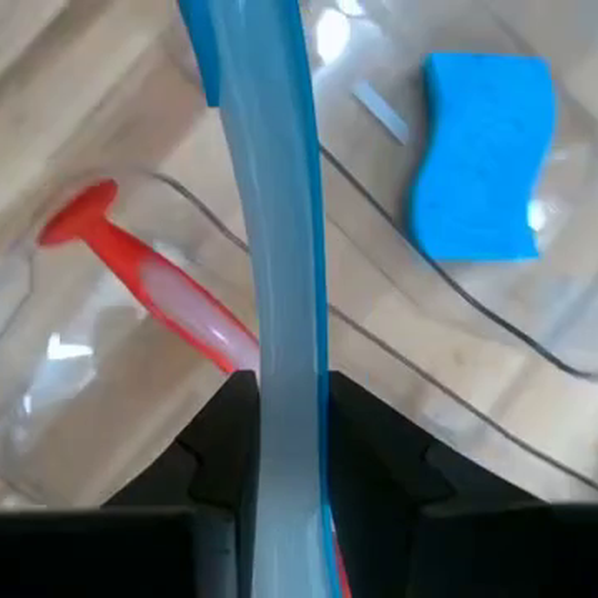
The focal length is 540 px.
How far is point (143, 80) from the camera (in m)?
0.274
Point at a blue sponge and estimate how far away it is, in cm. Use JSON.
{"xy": [492, 102], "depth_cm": 27.2}
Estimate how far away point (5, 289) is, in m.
0.269
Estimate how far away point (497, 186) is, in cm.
27.5
